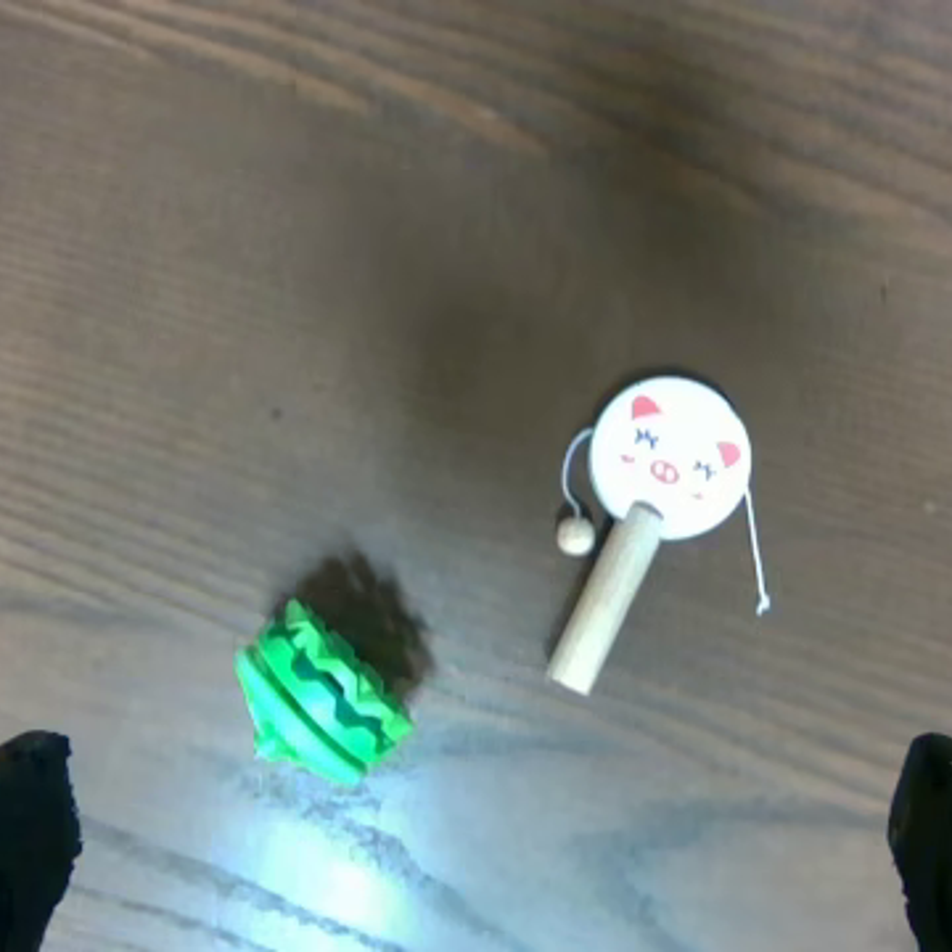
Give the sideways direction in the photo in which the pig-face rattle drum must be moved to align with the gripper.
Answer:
left
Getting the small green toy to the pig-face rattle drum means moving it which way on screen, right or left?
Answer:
right
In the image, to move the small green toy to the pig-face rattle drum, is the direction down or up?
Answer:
up
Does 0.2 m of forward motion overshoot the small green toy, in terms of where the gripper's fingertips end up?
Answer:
yes
